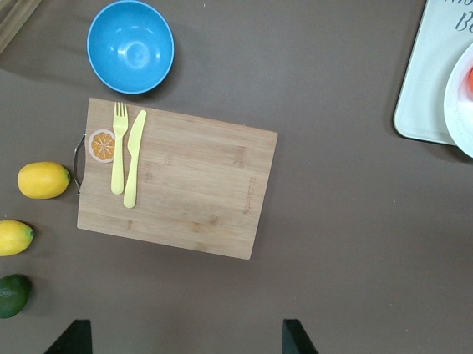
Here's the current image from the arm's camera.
Q1. Which way should the wrist shift in the image, right or left, to go from hovering above the green lime to hovering above the orange near [100, 145]?
A1. right

Q2. Which side edge of the frame is the green lime farthest from: right or left?
A2. right

Q3. To reach the orange near [100, 145] from the image centre, should the gripper move towards or away from the image's right edge?
A3. away from

